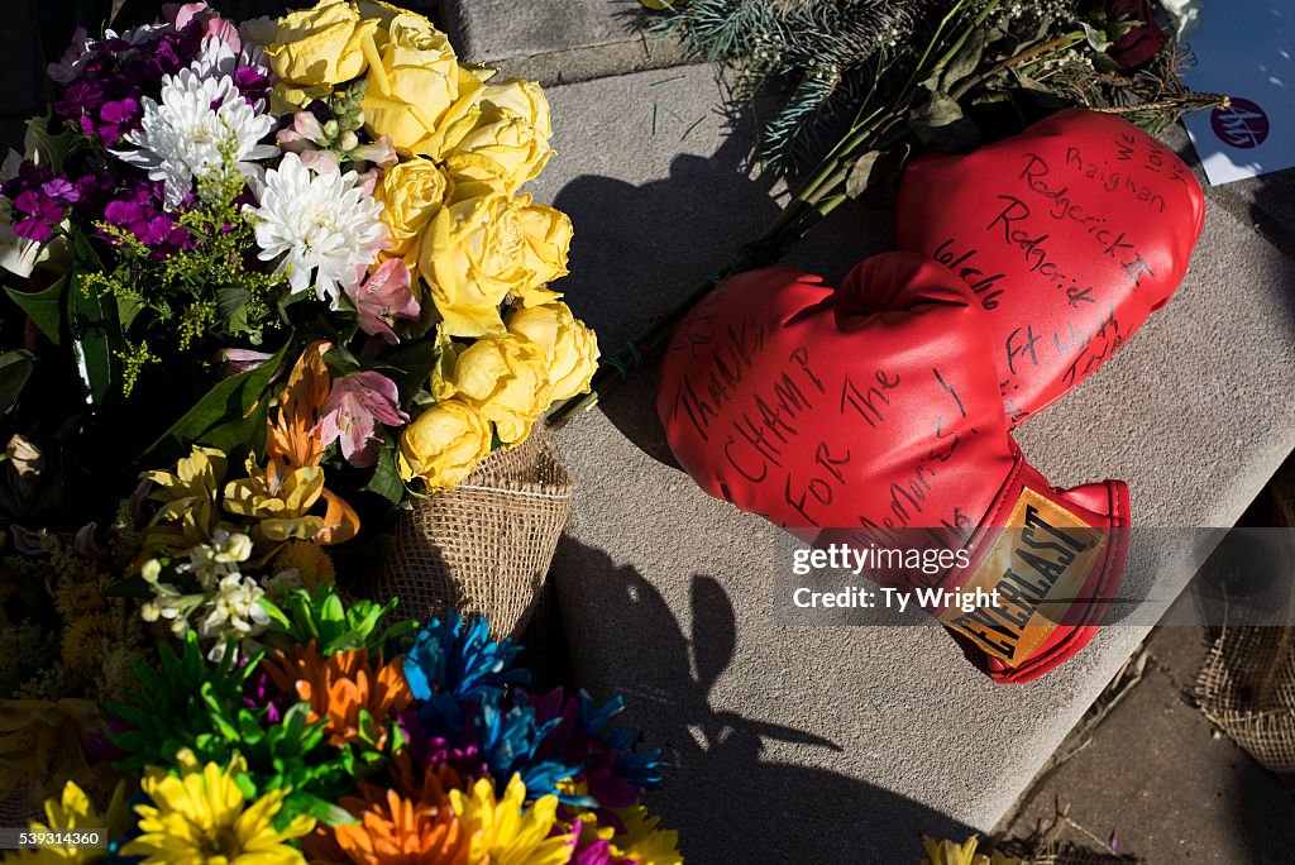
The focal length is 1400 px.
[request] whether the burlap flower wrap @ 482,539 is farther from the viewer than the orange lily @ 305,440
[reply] Yep.
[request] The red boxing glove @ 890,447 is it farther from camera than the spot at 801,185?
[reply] Nope.
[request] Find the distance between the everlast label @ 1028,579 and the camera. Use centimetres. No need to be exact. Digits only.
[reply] 83
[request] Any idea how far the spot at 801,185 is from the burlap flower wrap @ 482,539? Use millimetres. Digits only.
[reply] 380
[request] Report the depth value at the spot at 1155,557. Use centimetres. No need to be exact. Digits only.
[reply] 95
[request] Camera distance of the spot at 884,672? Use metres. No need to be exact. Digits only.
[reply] 0.94
